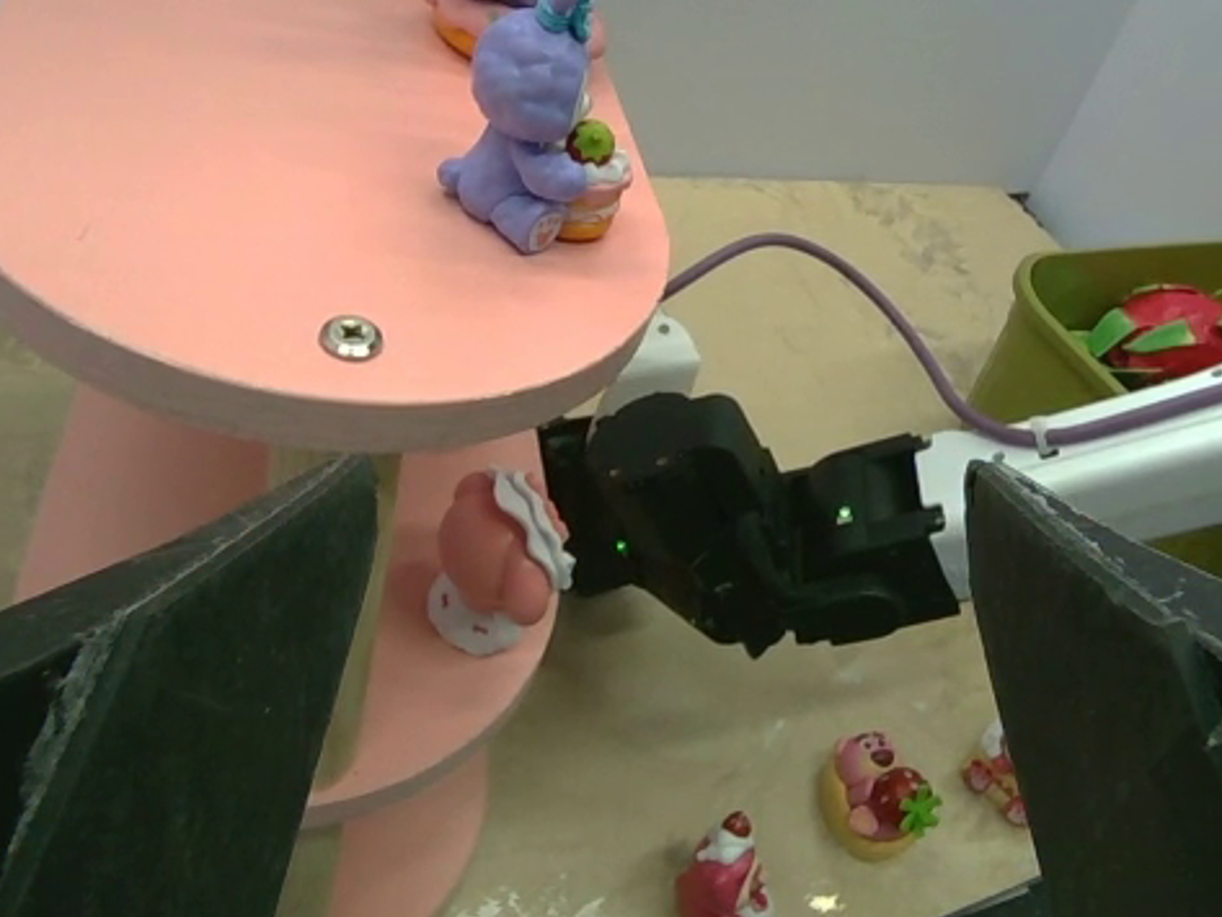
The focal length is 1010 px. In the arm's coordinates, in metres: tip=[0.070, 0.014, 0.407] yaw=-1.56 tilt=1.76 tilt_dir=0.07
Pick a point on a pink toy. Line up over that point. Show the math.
Pink toy: pixel (719, 887)
Going straight down, the gripper lands at: (596, 669)
Error right in the picture ≈ 0.112 m
Error up in the picture ≈ 0.104 m, ignoring height (the point only appears below the landing spot because of the viewpoint)
Picture right, in the arm's axes = (cos(yaw), sin(yaw)) = (cos(-1.56), sin(-1.56)) = (0.011, -1.000)
Picture up, in the arm's axes = (-sin(yaw), cos(yaw)) = (1.000, 0.011)
Move = error right × picture right + error up × picture up = 0.112 × (0.011, -1.000) + 0.104 × (1.000, 0.011) = (0.105, -0.111) m
Goal = tip + move = (0.070, 0.014) + (0.105, -0.111) = (0.175, -0.097) m
Distance to move = √(0.105² + (-0.111)²) = 0.153 m
Lined up before the move (within 0.02 m)? 0.153 ≥ 0.02, so no
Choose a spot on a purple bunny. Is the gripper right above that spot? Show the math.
Purple bunny: pixel (517, 176)
Going straight down, the gripper lands at: (596, 669)
Error right in the picture ≈ -0.037 m
Error up in the picture ≈ 0.123 m
Picture right, in the arm's axes = (cos(yaw), sin(yaw)) = (cos(-1.56), sin(-1.56)) = (0.011, -1.000)
Picture up, in the arm's axes = (-sin(yaw), cos(yaw)) = (1.000, 0.011)
Move = error right × picture right + error up × picture up = -0.037 × (0.011, -1.000) + 0.123 × (1.000, 0.011) = (0.123, 0.038) m
Goal = tip + move = (0.070, 0.014) + (0.123, 0.038) = (0.193, 0.052) m
Distance to move = √(0.123² + 0.038²) = 0.129 m
Lined up (within 0.02 m)? 0.129 ≥ 0.02, so no
